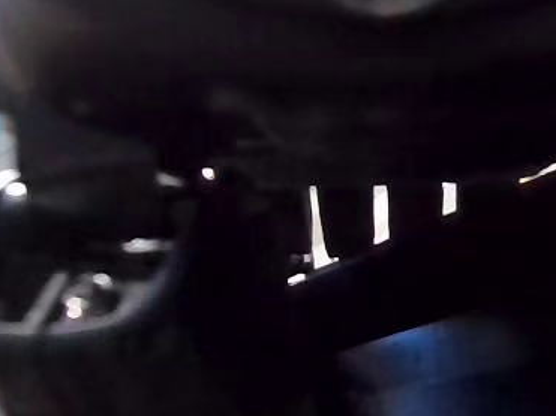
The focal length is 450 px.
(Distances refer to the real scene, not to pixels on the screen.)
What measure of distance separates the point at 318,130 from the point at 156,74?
0.020 meters

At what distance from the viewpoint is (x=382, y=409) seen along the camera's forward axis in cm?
9.6

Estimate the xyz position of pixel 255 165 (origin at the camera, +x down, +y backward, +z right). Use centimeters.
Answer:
(-0.6, -6.5, -0.3)

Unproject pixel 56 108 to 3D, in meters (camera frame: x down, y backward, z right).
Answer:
(-0.012, -0.061, -0.026)

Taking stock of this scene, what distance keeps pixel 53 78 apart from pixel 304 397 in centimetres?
5.7

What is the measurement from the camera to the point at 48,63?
0.058m

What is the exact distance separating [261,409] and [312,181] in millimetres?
34

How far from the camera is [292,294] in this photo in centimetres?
8.5

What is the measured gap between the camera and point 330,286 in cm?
9.4

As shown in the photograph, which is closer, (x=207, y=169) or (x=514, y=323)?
(x=207, y=169)

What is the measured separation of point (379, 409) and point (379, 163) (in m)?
0.061

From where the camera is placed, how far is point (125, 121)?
6.0cm

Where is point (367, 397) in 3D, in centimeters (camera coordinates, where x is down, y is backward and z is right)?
(4.3, -9.7, 2.0)

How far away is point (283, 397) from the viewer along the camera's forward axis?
68 millimetres

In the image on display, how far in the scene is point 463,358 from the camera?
10.0 centimetres

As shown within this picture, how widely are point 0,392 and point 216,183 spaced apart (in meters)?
0.035

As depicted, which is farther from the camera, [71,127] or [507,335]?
[507,335]

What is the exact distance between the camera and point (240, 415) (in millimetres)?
62

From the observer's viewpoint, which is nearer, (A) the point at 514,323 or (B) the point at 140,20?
(B) the point at 140,20

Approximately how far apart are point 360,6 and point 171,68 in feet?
0.074

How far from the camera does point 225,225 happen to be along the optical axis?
0.064 meters
